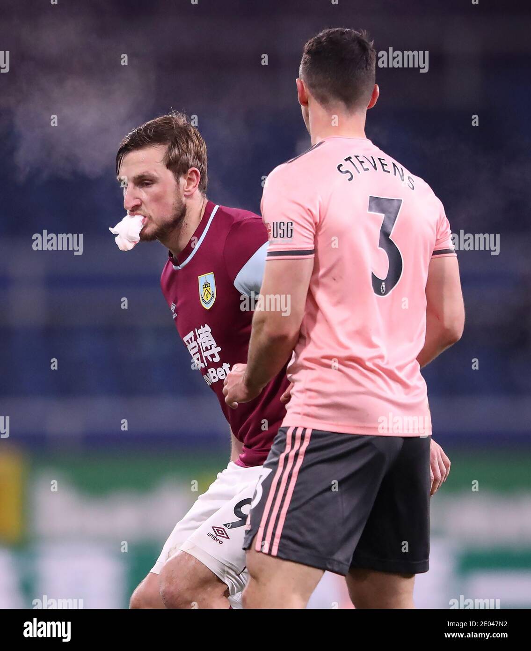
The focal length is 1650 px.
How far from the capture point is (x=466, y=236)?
52.8 ft

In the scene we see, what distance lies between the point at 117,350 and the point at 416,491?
12558mm

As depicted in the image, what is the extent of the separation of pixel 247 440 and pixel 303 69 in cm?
140

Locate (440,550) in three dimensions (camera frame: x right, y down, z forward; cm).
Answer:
(86, 111, 814)

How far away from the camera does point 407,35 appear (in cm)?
1530

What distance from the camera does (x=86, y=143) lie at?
15.9 m

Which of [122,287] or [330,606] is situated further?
[122,287]

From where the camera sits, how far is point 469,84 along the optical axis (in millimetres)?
15742

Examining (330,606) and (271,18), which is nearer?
(330,606)

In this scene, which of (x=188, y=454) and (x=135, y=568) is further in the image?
(x=188, y=454)

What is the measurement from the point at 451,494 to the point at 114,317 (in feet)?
19.0

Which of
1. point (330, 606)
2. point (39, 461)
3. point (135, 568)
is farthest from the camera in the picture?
point (39, 461)

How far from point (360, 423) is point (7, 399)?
11989 millimetres

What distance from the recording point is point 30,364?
15.5 metres

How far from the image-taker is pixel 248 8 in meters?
15.5

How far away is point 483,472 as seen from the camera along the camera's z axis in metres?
11.8

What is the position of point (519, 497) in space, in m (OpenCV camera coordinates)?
(1.60, 1.08, 10.41)

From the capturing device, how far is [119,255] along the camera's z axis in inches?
613

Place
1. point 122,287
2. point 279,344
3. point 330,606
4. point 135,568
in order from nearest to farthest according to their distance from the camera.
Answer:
point 279,344
point 330,606
point 135,568
point 122,287

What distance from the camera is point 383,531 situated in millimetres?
3324

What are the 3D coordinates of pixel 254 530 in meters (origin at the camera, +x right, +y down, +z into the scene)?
(-0.02, 0.39, 3.12)

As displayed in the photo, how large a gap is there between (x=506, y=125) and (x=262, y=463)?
1198 cm
